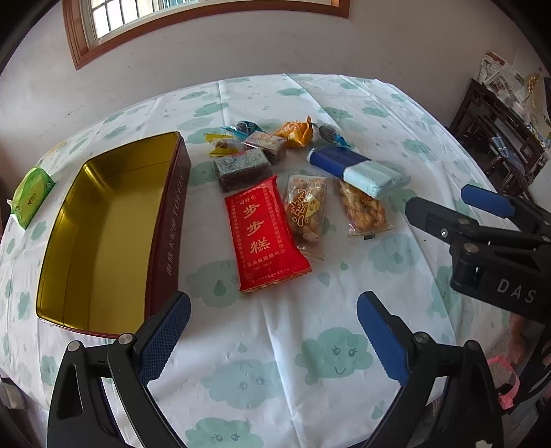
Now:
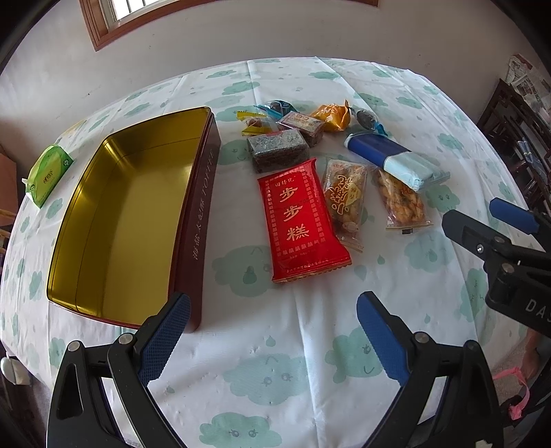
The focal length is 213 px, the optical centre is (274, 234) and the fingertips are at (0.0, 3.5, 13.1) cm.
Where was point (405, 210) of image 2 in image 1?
[365, 217]
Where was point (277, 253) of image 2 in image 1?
[242, 266]
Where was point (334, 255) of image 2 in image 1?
[294, 264]
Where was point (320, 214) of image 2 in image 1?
[280, 227]
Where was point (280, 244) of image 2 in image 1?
[245, 257]
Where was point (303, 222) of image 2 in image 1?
[264, 235]
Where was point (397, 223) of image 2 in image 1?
[359, 230]
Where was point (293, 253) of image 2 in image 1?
[256, 265]
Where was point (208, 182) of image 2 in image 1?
[179, 203]
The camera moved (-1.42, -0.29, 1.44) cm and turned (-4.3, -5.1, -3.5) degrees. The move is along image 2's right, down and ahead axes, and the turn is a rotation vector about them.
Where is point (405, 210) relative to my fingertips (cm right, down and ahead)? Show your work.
Match in image 1: (365, 217)
Lens distortion: too large to triangulate
Estimated depth ≈ 17.4 cm
Right of the camera ≈ 12.5 cm
Down from the camera ≈ -2.2 cm
Offset = (right, down, depth) - fingertips = (12.5, -2.2, 17.4) - (0.0, 3.5, 13.1) = (12.5, -5.7, 4.3) cm
Would the fingertips close on that exact spot? no
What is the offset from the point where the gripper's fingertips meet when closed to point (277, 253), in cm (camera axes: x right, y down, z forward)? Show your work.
Match in image 1: (242, 266)
Lens distortion: small
Without the rotation = (242, 266) rotated by (4.3, 5.1, 3.5) degrees = (260, 248)
Parallax in x = 260 - 277 = -17 px
Pixels from centre = 260 - 274 = -14 px
Depth = (focal length × move right - pixels from centre × move ahead) / parallax = (213 × (-1.42) - (-14) × 1.44) / (-17) = (-302.46 - (-20.16)) / (-17) = -282.3 / (-17) = 16.6 cm
Right of the camera = (x - centre x) × depth / focal length = (277 - 274) × 16.6 / 213 = 0.2 cm
Down from the camera = (y - centre y) × depth / focal length = (253 - 234) × 16.6 / 213 = 1.5 cm
Offset = (right, down, depth) - fingertips = (0.2, 1.5, 16.6) - (0.0, 3.5, 13.1) = (0.2, -2.0, 3.5) cm
Would the fingertips close on that exact spot? no
